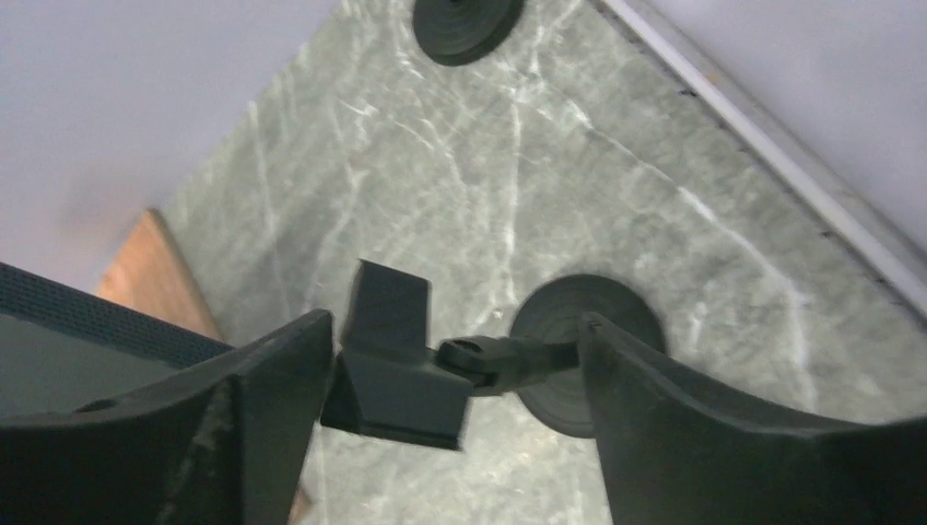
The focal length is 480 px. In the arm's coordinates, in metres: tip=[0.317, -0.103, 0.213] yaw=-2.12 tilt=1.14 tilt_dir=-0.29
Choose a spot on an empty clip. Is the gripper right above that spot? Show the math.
Empty clip: at (395, 362)
Where the gripper would land: (609, 340)
Error right in the picture ≈ -0.005 m
Error up in the picture ≈ -0.013 m
Picture right, in the arm's axes = (cos(yaw), sin(yaw)) = (cos(-2.12), sin(-2.12)) = (-0.522, -0.853)
Picture up, in the arm's axes = (-sin(yaw), cos(yaw)) = (0.853, -0.522)
Move = error right × picture right + error up × picture up = -0.005 × (-0.522, -0.853) + (-0.013) × (0.853, -0.522) = (-0.008, 0.011) m
Goal = tip + move = (0.317, -0.103) + (-0.008, 0.011) = (0.309, -0.092) m
Length of the move = √((-0.008)² + 0.011²) = 0.014 m
Lined up (within 0.02 m)? 0.014 < 0.02, so yes
